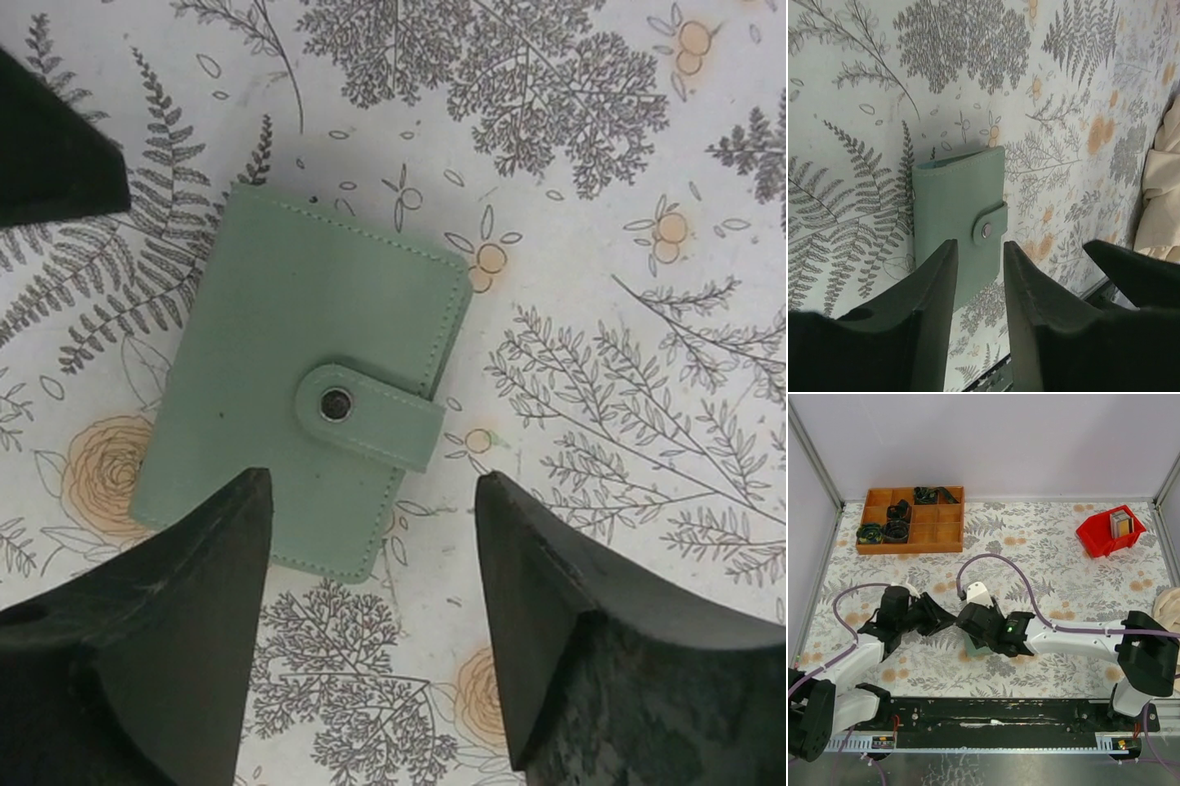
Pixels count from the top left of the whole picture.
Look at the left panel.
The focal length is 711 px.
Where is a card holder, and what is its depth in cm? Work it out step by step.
Location: (274, 344)
Endpoints: (179, 348), (438, 428)
Size in pixels = sqrt((438 - 179)**2 + (428 - 348)**2) = 271 px
Actual size ~ 8.0 cm
Distance = focal length * actual size / size in pixels = 711 * 8.0 / 271 = 21.0 cm
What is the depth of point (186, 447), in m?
0.208
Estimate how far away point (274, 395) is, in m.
0.207
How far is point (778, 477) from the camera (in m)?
0.243
